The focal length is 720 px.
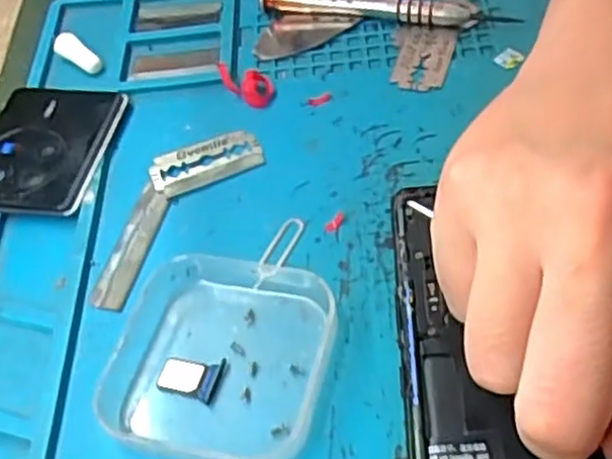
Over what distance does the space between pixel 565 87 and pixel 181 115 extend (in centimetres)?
16.1

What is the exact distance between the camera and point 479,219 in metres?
0.179

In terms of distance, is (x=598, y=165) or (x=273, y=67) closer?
(x=598, y=165)

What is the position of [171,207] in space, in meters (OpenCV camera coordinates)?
(-0.049, -0.008, 0.271)

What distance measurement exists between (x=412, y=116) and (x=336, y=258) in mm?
70

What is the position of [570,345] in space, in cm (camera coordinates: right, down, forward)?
(5.8, 2.5, 15.3)

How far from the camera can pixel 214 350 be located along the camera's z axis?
23.2 centimetres

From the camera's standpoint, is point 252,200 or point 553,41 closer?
point 553,41

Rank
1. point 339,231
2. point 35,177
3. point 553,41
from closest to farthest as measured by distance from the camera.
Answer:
point 553,41 < point 339,231 < point 35,177

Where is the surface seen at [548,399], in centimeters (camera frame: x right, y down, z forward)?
(5.3, 3.7, 15.3)

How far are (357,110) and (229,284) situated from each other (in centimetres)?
9.0

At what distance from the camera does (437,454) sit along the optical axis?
195 millimetres

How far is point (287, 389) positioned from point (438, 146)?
109 millimetres

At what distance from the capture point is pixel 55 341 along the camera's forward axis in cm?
24.0

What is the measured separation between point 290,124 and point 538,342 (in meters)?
0.158

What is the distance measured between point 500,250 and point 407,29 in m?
0.163

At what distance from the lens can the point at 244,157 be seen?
0.921ft

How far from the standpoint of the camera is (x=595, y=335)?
15.1 centimetres

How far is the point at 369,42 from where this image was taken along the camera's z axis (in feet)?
1.017

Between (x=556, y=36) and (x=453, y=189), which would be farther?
(x=556, y=36)

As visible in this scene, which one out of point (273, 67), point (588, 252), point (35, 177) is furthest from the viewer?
point (273, 67)

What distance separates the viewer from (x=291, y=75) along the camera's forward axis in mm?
306

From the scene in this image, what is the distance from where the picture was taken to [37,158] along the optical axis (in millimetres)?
287
